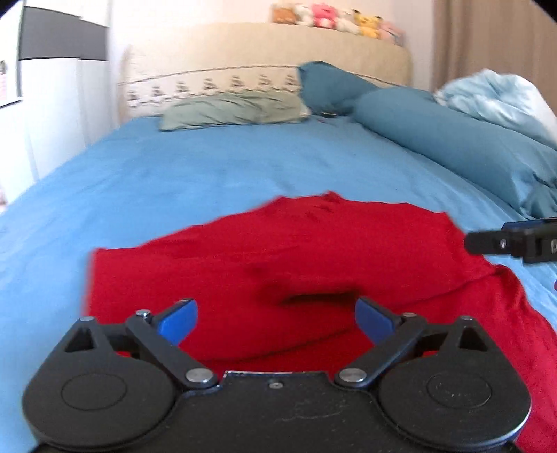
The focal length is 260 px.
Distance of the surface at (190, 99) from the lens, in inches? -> 41.0
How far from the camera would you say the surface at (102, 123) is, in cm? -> 110.2
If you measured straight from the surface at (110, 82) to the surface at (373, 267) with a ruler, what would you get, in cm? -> 169.1
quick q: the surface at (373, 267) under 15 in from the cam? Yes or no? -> Yes
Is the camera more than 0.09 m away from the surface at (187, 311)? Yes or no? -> Yes
